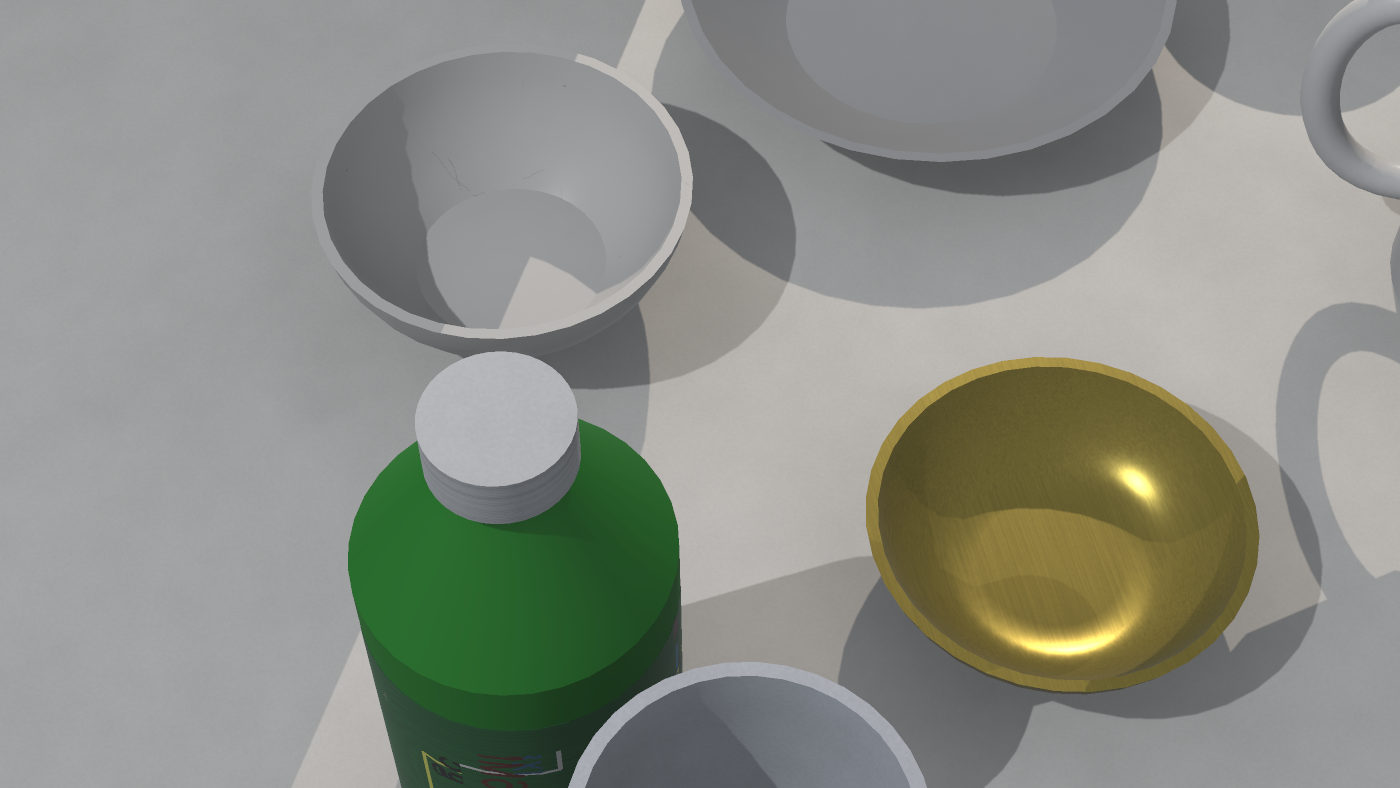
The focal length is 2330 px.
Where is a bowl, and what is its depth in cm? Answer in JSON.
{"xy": [1062, 525], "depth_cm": 58.8}
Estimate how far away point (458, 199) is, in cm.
64.8
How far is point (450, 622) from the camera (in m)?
0.445
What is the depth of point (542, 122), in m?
0.647
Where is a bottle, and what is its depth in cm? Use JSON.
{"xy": [511, 580], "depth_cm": 43.9}
